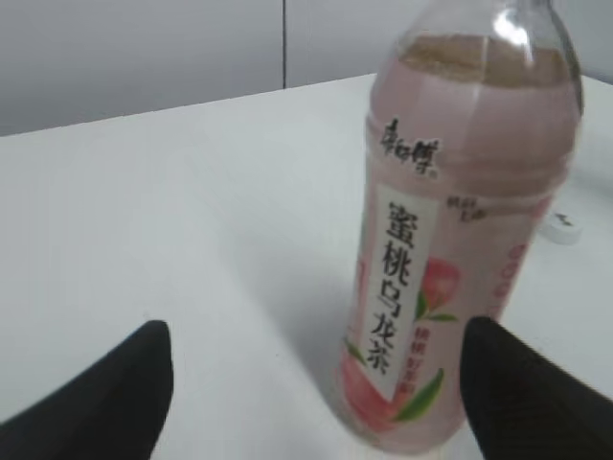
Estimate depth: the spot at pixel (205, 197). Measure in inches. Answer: I'd estimate 13.6 in.
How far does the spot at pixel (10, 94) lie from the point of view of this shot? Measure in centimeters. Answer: Maybe 47.6 cm.
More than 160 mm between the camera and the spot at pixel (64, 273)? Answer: Yes
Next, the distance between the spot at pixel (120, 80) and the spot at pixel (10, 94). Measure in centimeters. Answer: The distance is about 10.6 cm.
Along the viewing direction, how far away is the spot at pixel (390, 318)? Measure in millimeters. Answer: Depth: 158 mm.
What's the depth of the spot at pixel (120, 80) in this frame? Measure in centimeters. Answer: Roughly 52.2 cm from the viewpoint.
